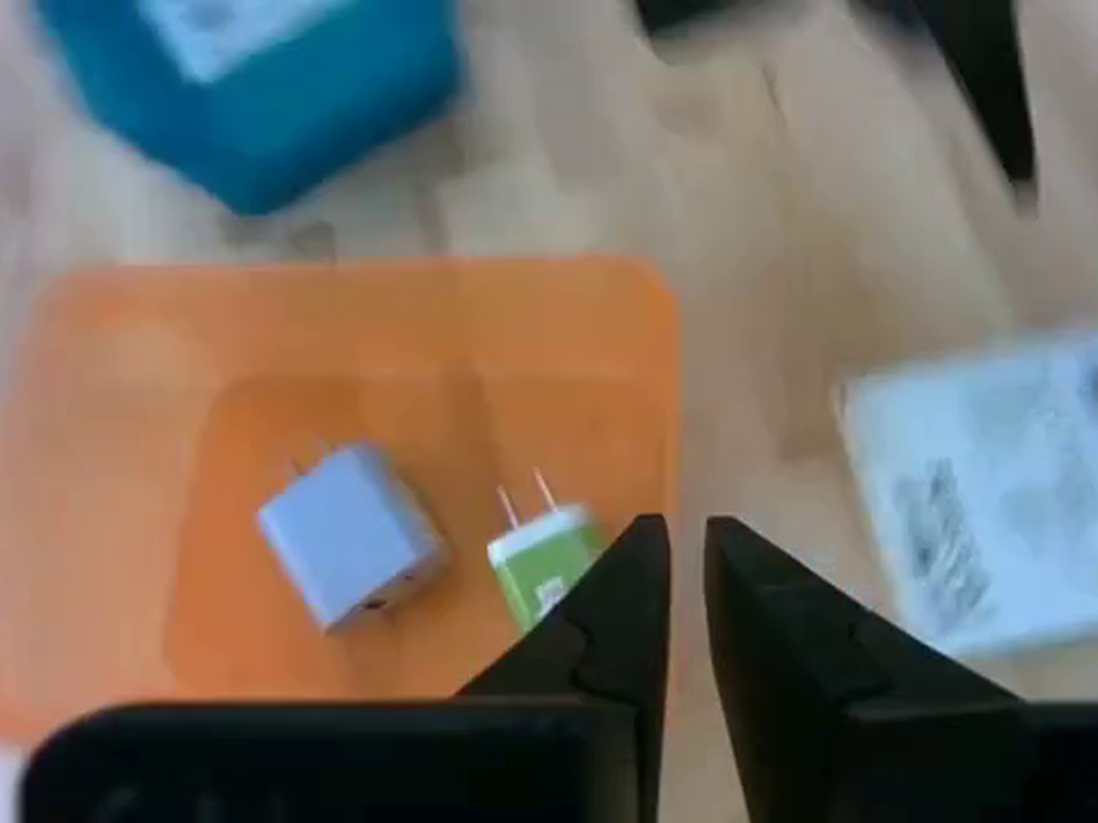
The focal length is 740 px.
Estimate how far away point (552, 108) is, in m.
0.284
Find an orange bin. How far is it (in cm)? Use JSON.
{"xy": [490, 364], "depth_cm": 25.7}
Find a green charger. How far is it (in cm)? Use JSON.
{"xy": [540, 556], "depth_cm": 20.2}
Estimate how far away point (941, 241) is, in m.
0.249
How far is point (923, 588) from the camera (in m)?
0.219
